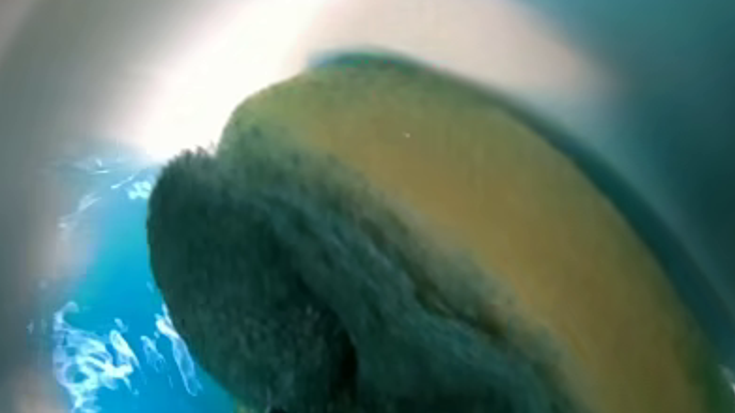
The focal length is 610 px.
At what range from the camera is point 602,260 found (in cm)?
8.2

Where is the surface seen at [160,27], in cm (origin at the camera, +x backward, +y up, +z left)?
(-8.1, 2.4, 2.8)

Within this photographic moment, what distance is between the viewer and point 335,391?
0.083 metres

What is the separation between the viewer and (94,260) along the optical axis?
0.302 feet

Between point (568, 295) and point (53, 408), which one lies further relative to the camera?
point (53, 408)

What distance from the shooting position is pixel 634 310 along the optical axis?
0.082 m

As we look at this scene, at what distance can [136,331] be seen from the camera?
9.6cm

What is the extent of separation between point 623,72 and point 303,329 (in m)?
0.055

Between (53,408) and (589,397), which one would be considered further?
(53,408)

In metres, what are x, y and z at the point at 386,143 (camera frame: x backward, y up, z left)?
(-0.078, 0.008, -0.002)

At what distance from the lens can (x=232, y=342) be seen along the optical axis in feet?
0.291

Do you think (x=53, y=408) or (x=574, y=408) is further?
(x=53, y=408)

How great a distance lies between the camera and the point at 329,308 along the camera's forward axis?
0.268ft

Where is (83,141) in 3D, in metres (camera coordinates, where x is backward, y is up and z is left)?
(-0.086, 0.009, 0.041)

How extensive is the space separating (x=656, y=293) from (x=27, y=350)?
0.099 meters

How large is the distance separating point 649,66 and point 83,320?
0.302 feet

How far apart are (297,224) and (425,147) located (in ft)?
0.063

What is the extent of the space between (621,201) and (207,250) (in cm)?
5.9

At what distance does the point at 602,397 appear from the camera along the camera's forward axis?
0.244ft

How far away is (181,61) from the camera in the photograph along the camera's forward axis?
3.25 inches

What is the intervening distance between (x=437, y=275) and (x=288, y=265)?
2.1 centimetres
